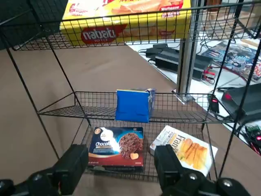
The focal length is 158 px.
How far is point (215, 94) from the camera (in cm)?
63.4
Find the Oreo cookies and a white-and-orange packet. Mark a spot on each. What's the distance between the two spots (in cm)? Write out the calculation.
Oreo cookies: at (133, 106), depth ~ 26.4 cm
White-and-orange packet: at (185, 150), depth ~ 42.9 cm
Gap in the image plane ~ 19.4 cm
Depth gap = 42.9 - 26.4 = 16.5 cm
Straight-line distance = sqrt(gap in the image plane**2 + depth gap**2) = sqrt(19.4**2 + 16.5**2) = 25.5 cm
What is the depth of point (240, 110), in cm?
25.4
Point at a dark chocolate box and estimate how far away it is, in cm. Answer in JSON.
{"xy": [116, 148], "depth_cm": 44.8}
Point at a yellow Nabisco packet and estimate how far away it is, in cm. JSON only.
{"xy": [126, 24], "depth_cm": 22.4}
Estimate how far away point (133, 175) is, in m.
0.445
